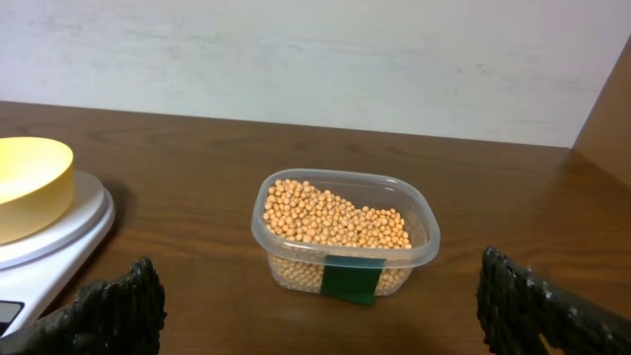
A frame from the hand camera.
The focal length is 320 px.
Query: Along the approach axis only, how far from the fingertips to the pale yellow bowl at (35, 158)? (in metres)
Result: 0.214m in the pointing direction.
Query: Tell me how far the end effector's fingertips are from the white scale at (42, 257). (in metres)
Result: The gap is 0.289m.
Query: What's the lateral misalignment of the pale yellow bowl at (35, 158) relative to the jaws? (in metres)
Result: About 0.271m to the left, I think.
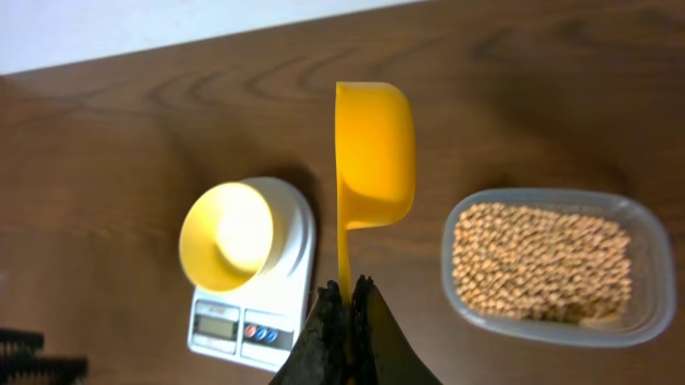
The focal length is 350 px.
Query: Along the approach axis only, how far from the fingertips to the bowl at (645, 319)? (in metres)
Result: 0.119m in the pointing direction.
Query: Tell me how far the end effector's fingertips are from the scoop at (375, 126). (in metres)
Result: The gap is 0.058m.
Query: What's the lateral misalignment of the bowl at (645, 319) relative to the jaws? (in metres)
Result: About 0.222m to the right, I think.
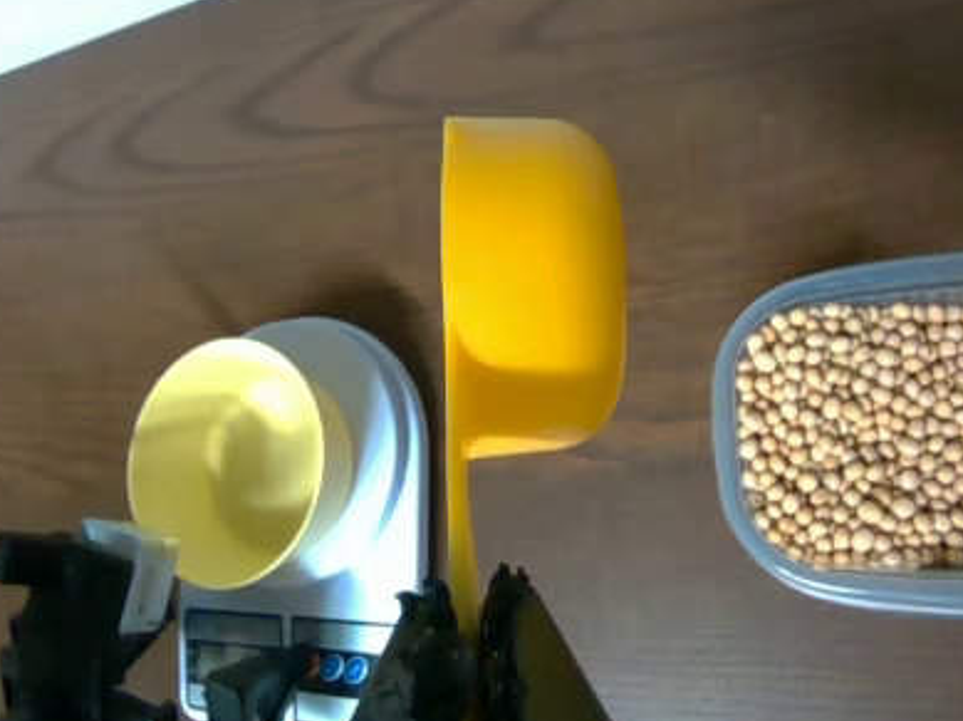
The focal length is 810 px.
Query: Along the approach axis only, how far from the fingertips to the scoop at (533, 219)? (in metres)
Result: 0.035m in the pointing direction.
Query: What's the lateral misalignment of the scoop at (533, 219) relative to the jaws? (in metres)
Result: About 0.011m to the right, I think.
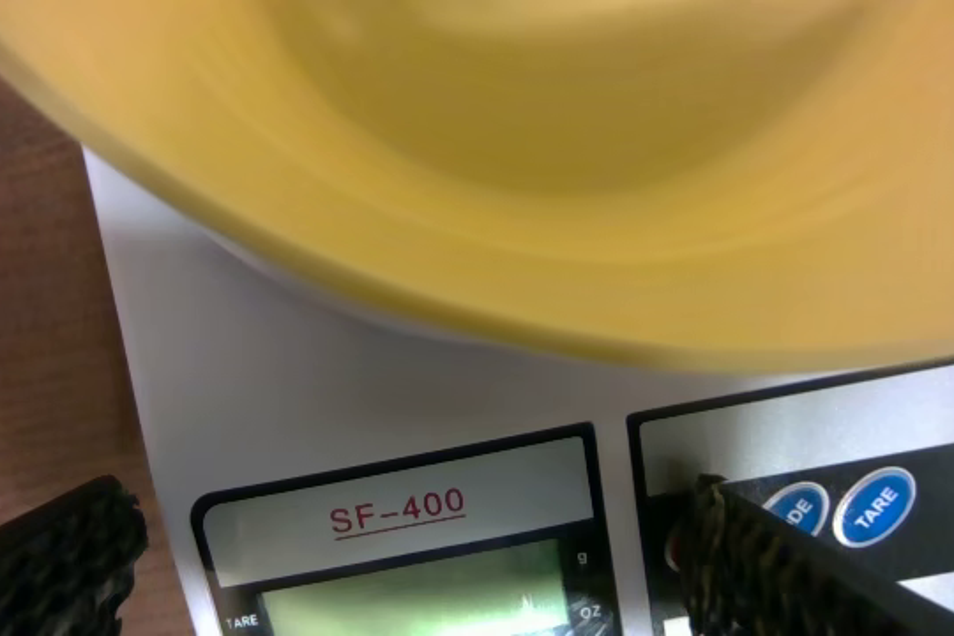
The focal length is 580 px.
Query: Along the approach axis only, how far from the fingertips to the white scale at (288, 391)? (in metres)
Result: 0.007m in the pointing direction.
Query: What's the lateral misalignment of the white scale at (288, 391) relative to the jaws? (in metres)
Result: About 0.019m to the left, I think.
